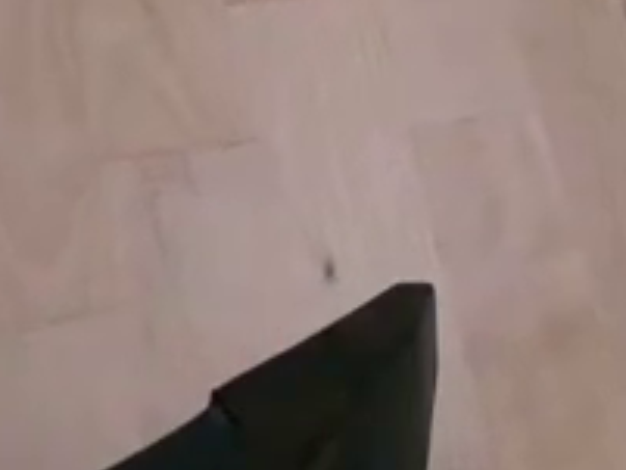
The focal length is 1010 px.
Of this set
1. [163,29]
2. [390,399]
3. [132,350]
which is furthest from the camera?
[163,29]

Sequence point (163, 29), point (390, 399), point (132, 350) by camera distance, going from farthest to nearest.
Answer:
point (163, 29)
point (132, 350)
point (390, 399)

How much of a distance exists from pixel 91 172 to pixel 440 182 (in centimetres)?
10.4

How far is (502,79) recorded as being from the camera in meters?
0.34

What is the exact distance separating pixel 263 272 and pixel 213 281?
1.4 centimetres

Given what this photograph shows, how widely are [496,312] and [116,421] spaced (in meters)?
0.11

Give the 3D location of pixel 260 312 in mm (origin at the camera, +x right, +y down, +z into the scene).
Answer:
(-14, 22, 307)

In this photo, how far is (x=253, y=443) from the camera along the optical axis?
0.07 meters

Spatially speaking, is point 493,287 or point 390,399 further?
point 493,287

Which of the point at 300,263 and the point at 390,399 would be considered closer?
the point at 390,399

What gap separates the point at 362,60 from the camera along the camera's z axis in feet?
1.09

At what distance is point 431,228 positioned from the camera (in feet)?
1.05

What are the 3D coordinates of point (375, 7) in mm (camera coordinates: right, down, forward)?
(21, -76, 340)

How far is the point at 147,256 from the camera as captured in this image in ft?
1.01

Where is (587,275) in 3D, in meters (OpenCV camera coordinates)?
(0.089, 0.014, 0.324)

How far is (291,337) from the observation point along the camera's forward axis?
1.007ft

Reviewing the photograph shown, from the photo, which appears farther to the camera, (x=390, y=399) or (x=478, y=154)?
(x=478, y=154)

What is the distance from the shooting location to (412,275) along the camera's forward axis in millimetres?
317

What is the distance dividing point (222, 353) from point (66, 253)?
0.05 m

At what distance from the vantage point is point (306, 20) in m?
0.33

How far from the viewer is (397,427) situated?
0.285 feet

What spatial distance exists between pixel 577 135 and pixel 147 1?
0.479ft
